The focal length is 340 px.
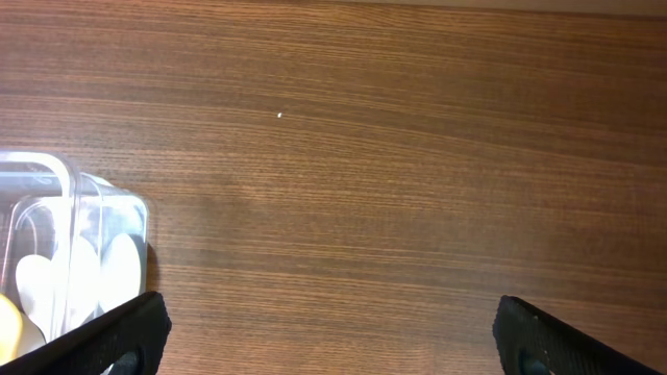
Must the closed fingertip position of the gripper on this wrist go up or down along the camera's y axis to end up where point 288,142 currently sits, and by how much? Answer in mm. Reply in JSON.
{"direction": "up", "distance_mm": 72}

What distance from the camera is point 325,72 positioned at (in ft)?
0.964

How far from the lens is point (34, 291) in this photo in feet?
0.854

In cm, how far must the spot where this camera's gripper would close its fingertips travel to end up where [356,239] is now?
18.0

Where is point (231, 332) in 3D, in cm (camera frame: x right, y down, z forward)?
(-7.6, 11.3, 26.0)

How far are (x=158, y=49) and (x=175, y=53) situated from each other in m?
0.015

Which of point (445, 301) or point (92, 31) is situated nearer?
point (445, 301)

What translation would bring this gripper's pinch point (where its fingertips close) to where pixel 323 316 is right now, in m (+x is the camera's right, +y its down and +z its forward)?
(-0.005, 0.067, 0.169)

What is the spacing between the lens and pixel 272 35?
297 mm

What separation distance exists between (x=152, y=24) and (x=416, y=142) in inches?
9.95

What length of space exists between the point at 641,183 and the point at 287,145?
305 millimetres

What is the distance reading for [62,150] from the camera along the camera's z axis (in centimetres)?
27.7

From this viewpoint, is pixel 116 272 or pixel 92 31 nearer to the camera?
pixel 116 272

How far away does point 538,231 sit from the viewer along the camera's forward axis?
0.916 ft

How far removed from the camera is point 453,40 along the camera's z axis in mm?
302

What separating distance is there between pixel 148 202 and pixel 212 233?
58mm

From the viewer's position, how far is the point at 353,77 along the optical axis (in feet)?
0.964

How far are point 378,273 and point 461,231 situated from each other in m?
0.076

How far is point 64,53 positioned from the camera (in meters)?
0.289

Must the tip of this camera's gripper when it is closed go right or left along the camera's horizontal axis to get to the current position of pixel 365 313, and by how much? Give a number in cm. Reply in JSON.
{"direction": "right", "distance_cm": 2.8}

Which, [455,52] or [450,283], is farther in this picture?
[455,52]

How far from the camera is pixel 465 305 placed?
0.269 meters

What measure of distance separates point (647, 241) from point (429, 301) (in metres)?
0.192

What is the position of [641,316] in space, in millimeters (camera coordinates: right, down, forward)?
(252, 105, 271)

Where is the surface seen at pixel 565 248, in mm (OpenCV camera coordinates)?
(195, 51, 278)
